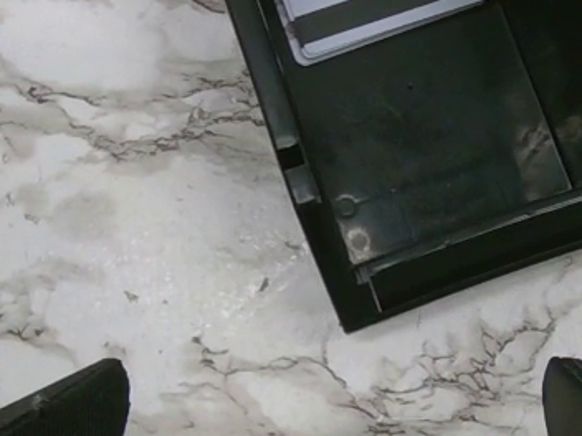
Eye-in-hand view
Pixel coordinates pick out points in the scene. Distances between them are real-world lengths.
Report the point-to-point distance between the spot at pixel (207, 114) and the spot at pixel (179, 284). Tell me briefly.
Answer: About 0.07 metres.
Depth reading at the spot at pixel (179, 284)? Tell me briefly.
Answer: The spot at pixel (179, 284) sits about 0.30 metres away.
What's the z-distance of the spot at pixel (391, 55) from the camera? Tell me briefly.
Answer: I'd estimate 0.31 metres.
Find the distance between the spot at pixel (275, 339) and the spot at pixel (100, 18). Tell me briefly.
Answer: Estimated: 0.16 metres.
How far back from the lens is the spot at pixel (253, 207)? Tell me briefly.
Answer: 0.31 metres or so.
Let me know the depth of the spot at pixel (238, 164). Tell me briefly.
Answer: Depth: 0.31 metres.
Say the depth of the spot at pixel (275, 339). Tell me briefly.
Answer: It's 0.29 metres away.
